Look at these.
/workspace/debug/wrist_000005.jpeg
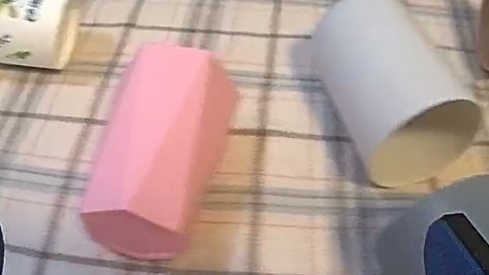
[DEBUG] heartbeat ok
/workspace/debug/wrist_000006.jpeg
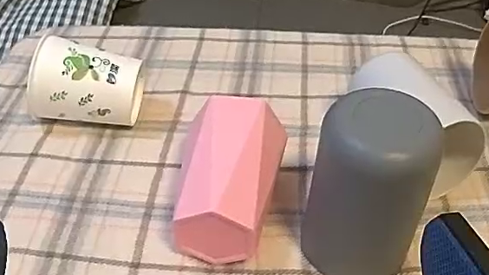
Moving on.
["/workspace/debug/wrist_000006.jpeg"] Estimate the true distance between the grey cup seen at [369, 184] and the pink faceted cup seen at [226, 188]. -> roughly 8.2 centimetres
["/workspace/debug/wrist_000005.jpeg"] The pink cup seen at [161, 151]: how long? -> Estimated 11.1 centimetres.
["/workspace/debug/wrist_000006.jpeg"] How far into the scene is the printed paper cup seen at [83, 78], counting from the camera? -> Roughly 39.5 centimetres.
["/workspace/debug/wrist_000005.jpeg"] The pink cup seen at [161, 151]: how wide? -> About 5.5 centimetres, judging by the image.
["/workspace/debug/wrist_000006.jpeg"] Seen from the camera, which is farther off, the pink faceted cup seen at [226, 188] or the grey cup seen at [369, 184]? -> Looks like the pink faceted cup.
